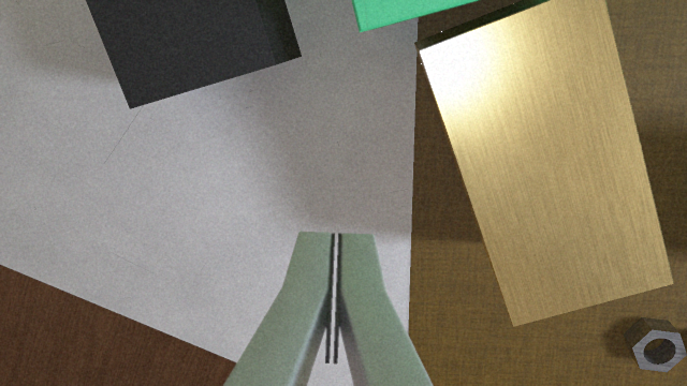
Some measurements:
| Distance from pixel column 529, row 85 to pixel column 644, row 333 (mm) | 188 |
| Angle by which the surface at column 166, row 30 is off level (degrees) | 0 |
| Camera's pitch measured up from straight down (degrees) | 19 |
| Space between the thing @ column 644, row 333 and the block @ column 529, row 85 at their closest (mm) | 74 |
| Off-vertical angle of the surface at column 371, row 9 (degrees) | 90 |
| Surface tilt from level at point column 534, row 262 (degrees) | 0 |
